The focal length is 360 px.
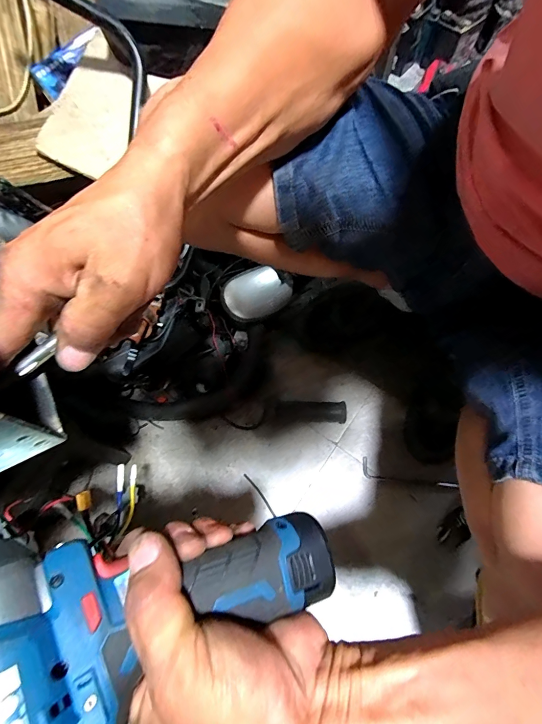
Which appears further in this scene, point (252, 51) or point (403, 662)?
point (252, 51)

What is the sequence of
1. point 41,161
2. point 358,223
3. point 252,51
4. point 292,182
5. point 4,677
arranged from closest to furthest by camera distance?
point 4,677 → point 252,51 → point 292,182 → point 358,223 → point 41,161

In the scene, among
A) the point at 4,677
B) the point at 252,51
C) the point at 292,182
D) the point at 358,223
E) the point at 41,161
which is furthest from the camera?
the point at 41,161

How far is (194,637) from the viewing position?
156mm

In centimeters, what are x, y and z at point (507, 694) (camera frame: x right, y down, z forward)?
(10.0, 14.1, 15.3)

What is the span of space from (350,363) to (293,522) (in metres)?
0.45

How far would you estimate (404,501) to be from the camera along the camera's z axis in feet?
1.89

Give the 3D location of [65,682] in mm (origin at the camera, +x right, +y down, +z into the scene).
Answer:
(-88, 137, 154)

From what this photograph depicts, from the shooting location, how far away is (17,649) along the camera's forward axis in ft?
0.48

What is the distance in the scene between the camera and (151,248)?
19.5 cm

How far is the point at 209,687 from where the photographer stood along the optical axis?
0.14 meters

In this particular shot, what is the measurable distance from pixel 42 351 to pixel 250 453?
42.1 centimetres

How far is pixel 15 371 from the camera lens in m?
0.21

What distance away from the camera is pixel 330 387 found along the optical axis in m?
0.63

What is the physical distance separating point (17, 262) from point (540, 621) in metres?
0.31

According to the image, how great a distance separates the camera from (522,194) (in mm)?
263

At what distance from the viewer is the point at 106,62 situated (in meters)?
0.58

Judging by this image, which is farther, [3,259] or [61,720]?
[3,259]

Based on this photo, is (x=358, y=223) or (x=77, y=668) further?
(x=358, y=223)

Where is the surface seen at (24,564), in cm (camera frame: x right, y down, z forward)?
(-11.7, 9.6, 17.1)

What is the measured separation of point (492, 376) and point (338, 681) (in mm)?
272

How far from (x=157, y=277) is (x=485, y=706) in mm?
251

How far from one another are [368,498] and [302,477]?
0.350 ft
